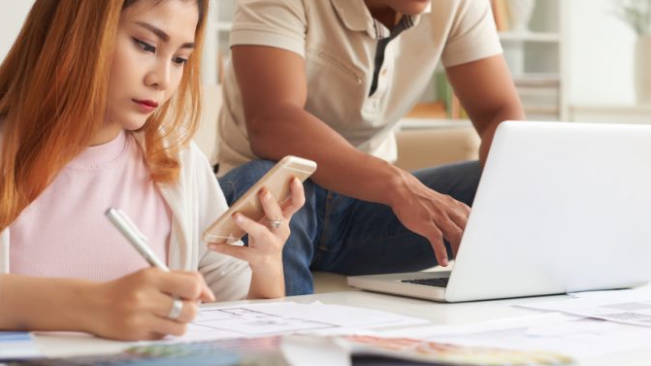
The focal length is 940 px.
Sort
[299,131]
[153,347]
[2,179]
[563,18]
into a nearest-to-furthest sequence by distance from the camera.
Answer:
1. [153,347]
2. [2,179]
3. [299,131]
4. [563,18]

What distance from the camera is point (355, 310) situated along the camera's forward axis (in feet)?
3.48

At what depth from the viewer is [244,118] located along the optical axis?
1.76 metres

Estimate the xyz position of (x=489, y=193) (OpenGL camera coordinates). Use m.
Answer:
(0.19, -0.01, -1.07)

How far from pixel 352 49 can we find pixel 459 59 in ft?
0.89

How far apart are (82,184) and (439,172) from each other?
2.49 ft

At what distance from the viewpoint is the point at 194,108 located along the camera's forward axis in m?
1.41

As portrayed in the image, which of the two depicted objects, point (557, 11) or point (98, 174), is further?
point (557, 11)

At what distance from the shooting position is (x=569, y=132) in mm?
1070

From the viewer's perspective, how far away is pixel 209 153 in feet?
7.62

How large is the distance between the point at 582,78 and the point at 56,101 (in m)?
3.14

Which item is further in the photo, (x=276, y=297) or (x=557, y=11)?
(x=557, y=11)

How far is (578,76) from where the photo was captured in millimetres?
4002

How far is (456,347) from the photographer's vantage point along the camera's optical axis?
735 millimetres

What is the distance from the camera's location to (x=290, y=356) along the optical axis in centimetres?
65

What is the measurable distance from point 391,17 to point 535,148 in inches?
35.2

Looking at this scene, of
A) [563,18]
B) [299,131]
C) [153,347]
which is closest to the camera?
[153,347]

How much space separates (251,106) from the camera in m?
1.71

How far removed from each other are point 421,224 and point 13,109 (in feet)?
1.93

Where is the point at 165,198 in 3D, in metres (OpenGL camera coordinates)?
(-0.23, -0.02, -1.33)

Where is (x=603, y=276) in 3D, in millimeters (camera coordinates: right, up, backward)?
(374, -125, -1264)

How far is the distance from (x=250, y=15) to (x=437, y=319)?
910mm

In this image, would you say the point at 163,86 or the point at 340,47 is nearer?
the point at 163,86
